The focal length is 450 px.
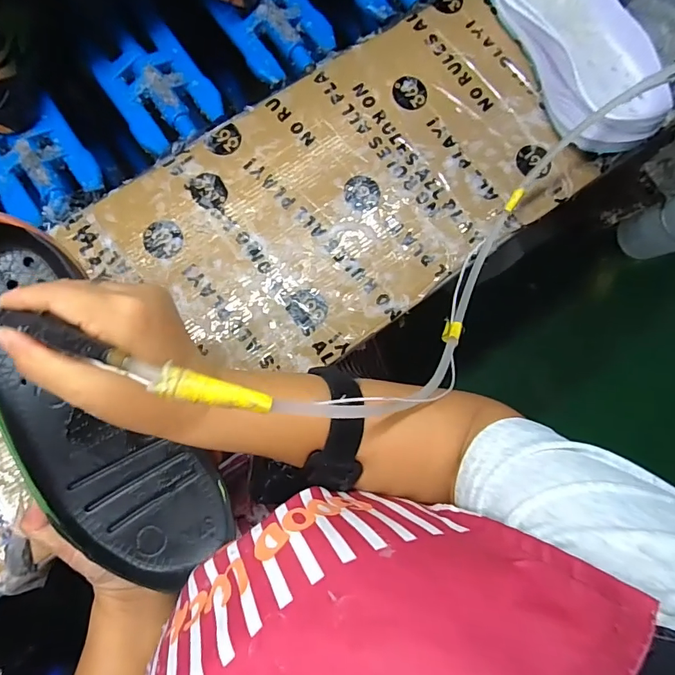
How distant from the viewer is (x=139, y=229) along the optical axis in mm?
382

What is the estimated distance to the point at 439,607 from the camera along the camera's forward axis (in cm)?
17.8

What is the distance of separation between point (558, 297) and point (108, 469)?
126.0cm

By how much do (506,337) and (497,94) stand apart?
0.97m

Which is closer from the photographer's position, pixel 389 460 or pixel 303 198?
pixel 389 460

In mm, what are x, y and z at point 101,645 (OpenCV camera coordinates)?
(-162, 209, 289)

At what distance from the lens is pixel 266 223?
0.40 metres

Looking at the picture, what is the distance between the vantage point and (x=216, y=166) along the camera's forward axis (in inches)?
15.74

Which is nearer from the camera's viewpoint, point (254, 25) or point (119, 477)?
point (119, 477)

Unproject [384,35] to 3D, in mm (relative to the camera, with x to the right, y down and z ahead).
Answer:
(42, -293, 442)

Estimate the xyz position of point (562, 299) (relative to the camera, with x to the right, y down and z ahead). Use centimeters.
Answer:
(59.8, -10.6, 127.8)

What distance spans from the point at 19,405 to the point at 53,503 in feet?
0.21

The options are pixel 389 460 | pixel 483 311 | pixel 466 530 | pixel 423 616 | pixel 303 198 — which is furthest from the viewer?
pixel 483 311

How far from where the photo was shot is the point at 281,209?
40.3 centimetres

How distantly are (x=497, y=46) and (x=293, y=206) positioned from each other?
0.26m

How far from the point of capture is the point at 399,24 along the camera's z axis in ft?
1.47

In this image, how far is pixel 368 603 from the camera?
18.2 centimetres

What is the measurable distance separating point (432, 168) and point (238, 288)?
213 mm

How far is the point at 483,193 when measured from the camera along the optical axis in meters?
0.43

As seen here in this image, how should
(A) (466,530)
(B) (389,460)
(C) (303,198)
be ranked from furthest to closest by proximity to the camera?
1. (C) (303,198)
2. (B) (389,460)
3. (A) (466,530)

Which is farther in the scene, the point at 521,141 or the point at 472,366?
the point at 472,366

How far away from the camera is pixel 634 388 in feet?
5.11

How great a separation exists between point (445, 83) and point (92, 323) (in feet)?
1.32
